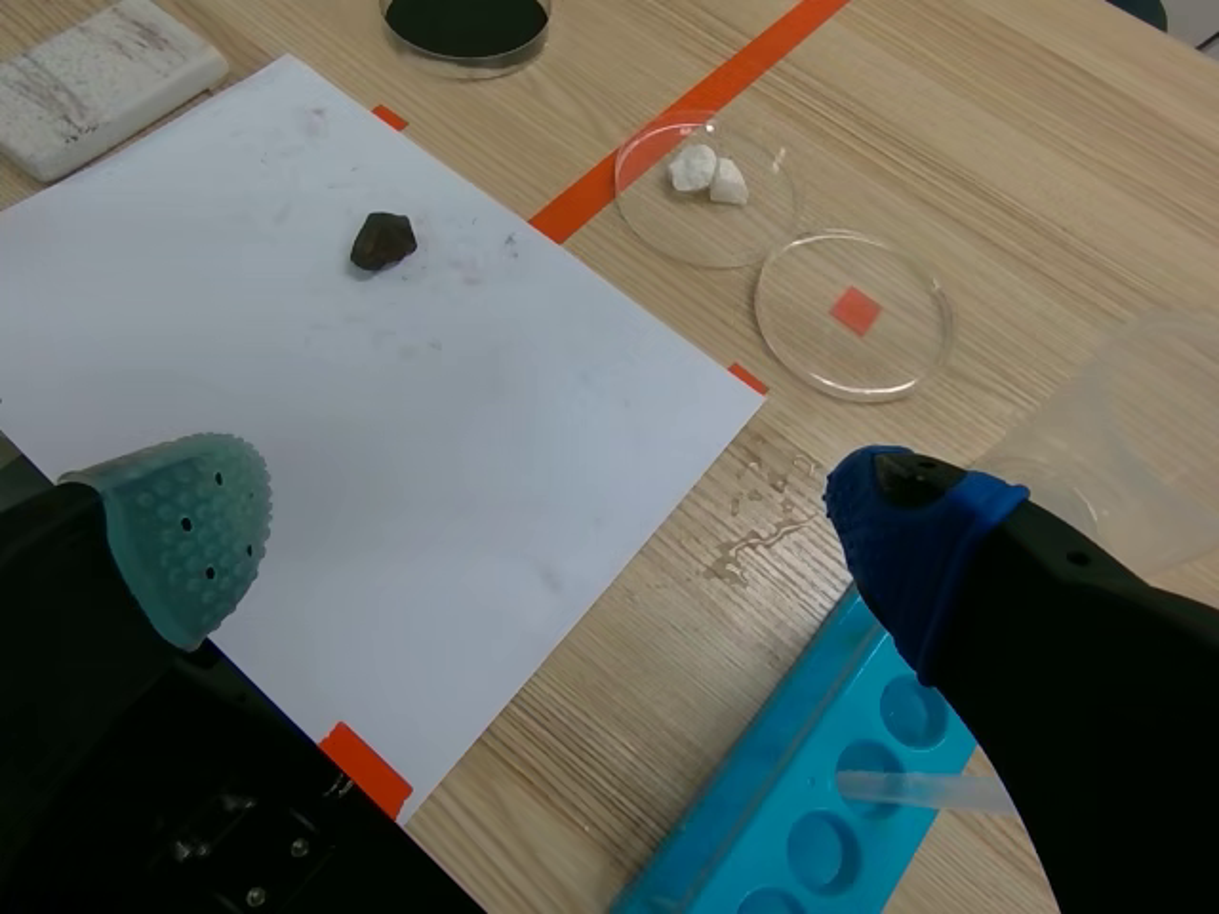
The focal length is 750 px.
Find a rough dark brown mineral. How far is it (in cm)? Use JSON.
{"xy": [387, 237], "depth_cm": 32.0}
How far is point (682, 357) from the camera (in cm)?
32.6
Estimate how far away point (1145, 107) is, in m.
0.431
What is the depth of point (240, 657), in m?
0.256
